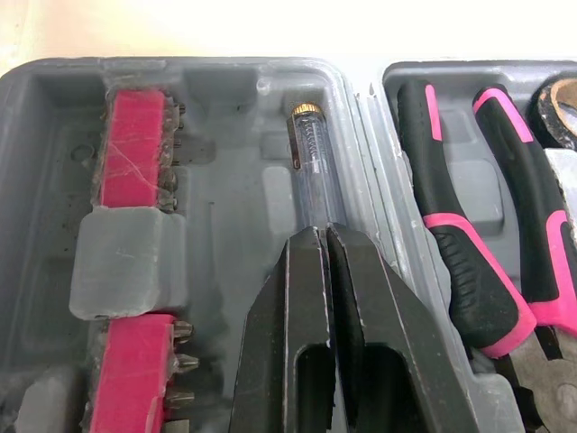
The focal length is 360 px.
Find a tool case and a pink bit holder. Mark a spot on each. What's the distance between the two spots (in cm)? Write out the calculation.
Tool case: at (229, 194), depth ≈ 11.8 cm
Pink bit holder: at (141, 135), depth ≈ 11.4 cm
Offset across the image ≈ 3.3 cm
Depth offset = 11.8 - 11.4 = 0.4 cm
Distance = √(offset across the image² + depth offset²) = √(3.3² + 0.4²) = 3.3 cm
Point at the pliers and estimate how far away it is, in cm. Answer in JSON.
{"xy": [450, 234], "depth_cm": 10.7}
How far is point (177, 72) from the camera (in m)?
0.122
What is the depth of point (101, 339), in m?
0.090
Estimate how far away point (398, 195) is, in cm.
11.4
